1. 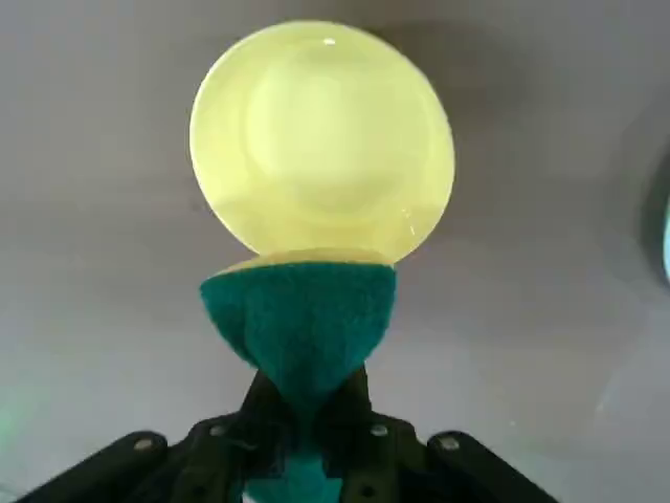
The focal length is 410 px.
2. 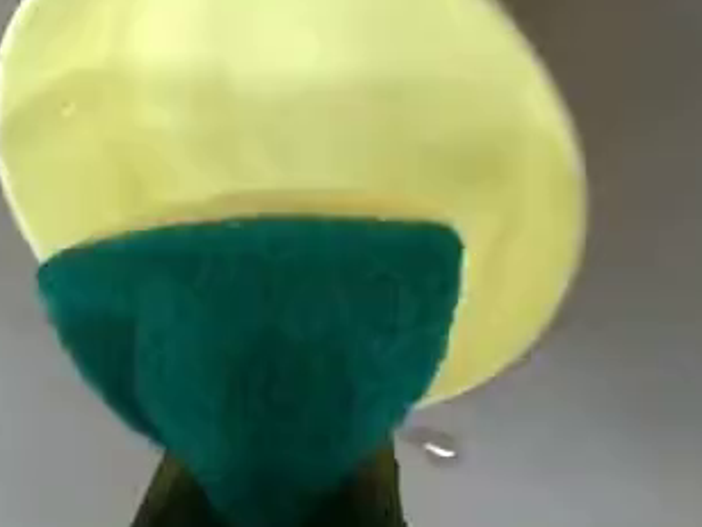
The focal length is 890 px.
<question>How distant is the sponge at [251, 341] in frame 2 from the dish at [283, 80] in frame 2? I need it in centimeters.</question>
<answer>9.1 cm</answer>
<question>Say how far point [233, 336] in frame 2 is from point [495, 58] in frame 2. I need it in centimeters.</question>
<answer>9.2 cm</answer>
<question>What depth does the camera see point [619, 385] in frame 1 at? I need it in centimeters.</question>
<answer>28.5 cm</answer>
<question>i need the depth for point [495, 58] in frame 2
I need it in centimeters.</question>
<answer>18.2 cm</answer>
